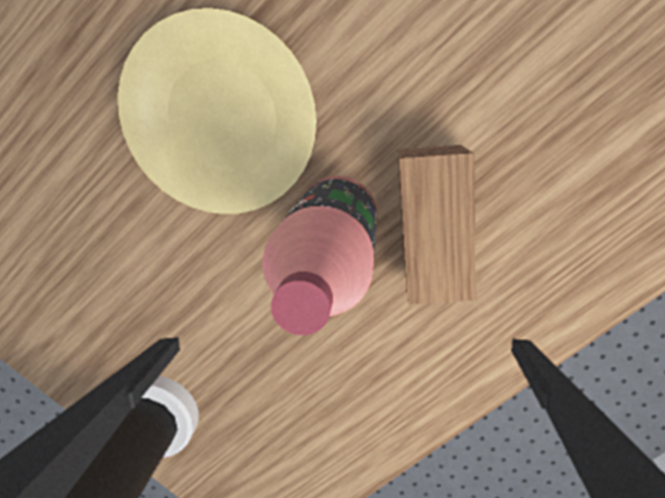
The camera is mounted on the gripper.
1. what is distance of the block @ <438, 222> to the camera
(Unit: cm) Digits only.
34.3
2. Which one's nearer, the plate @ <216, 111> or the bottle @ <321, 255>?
bottle
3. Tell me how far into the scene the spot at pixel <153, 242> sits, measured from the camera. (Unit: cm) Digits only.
44.2
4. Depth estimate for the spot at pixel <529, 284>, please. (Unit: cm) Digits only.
41.3
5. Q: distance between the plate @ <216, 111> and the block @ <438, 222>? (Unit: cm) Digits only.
20.6
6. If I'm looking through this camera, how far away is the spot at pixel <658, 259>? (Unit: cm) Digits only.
39.1
